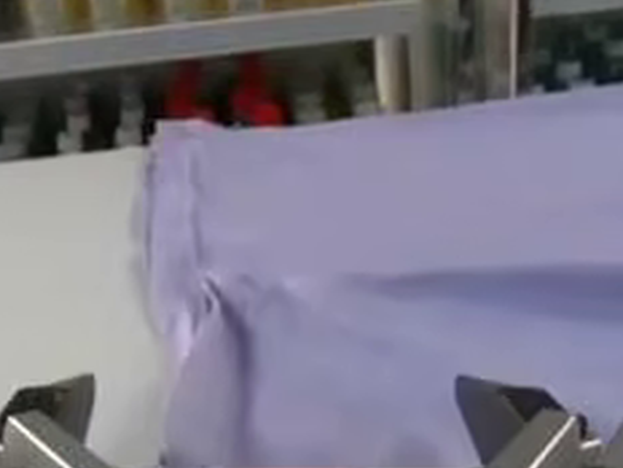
Depth reading at point <130, 47>?
90.9 cm
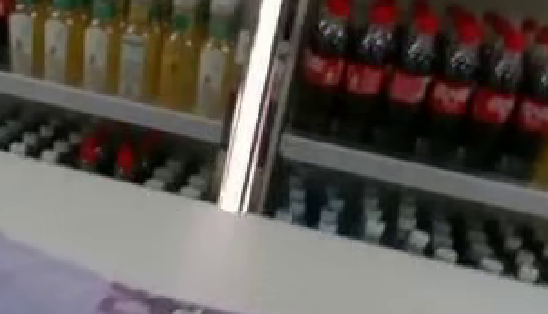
Depth reading at point <527, 17>?
129.5 cm
